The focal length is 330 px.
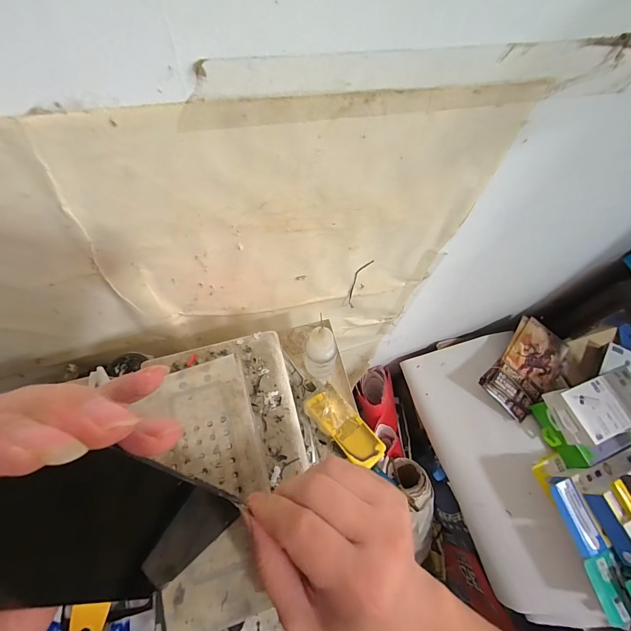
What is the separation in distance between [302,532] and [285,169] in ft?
0.864

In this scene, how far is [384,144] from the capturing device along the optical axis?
28.8 centimetres

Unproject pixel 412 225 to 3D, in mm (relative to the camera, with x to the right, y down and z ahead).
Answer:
(116, -108, 399)

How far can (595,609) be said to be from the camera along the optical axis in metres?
0.630

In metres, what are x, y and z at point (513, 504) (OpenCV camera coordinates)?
(0.436, 0.416, 0.734)

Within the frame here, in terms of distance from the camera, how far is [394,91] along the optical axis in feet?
0.825

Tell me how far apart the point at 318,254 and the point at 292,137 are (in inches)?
6.13

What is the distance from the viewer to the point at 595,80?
286mm

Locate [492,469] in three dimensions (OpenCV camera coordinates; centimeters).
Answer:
(40.2, 34.9, 75.8)

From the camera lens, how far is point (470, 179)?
1.158 feet

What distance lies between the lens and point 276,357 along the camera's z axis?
0.328 meters

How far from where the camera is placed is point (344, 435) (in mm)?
345

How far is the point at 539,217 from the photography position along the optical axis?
62.7 cm

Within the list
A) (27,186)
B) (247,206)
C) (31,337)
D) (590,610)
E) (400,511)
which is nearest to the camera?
(400,511)

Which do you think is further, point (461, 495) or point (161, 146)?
point (461, 495)

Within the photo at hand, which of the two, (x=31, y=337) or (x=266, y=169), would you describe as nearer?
(x=266, y=169)

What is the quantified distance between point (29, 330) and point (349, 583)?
434 mm

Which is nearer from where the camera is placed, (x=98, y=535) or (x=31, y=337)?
(x=98, y=535)

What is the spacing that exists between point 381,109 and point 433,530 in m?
1.199

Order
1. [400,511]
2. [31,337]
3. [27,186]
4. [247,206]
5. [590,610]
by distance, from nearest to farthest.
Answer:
[400,511] < [27,186] < [247,206] < [31,337] < [590,610]

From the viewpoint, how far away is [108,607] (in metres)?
0.288

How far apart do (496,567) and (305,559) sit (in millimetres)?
834

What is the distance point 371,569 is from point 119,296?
358mm
